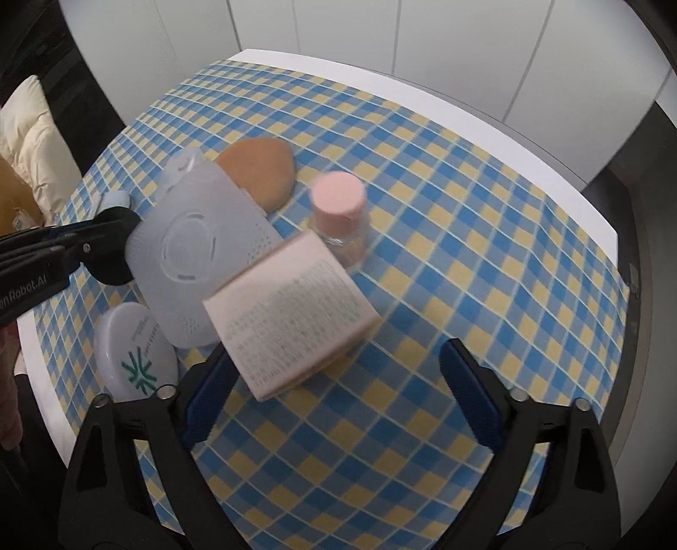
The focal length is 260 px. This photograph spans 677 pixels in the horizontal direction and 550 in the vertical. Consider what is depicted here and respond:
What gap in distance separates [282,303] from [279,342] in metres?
0.013

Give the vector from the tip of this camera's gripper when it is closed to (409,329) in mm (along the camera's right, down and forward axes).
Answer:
(36, -3, 3)

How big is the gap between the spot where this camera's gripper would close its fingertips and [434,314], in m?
0.052

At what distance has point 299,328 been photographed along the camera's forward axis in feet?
0.273

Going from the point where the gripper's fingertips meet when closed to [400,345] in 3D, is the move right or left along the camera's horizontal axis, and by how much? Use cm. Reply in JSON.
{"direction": "right", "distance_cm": 3.1}

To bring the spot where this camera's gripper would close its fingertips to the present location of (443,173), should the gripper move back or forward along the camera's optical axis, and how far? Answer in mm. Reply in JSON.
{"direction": "forward", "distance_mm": 39}

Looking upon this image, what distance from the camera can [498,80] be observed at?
1.936 feet

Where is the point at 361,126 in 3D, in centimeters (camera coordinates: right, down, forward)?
(1.8, -11.3, 18.7)

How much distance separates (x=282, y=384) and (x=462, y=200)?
0.511 feet

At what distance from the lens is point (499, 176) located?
16.8cm

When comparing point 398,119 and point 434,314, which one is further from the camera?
point 398,119

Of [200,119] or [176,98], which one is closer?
[200,119]

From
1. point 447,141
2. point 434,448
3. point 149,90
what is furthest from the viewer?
point 149,90

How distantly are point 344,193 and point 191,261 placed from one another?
0.268 feet

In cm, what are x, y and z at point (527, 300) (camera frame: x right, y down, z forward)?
(11.9, 2.1, 13.3)

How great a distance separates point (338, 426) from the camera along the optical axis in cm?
11.5

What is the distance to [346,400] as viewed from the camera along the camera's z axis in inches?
4.72

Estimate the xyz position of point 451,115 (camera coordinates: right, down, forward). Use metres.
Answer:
(0.103, -0.140, 0.195)

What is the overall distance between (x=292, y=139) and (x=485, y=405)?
204 millimetres

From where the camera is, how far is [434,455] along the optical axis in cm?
10.5

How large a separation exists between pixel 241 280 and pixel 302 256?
2.4 centimetres

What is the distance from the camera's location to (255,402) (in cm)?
12.0

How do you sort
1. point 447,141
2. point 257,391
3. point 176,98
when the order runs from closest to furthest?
point 257,391 < point 447,141 < point 176,98

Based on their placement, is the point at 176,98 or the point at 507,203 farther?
the point at 176,98

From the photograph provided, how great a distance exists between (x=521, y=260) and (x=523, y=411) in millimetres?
120

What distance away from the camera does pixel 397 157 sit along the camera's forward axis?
0.174 meters

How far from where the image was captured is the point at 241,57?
0.863ft
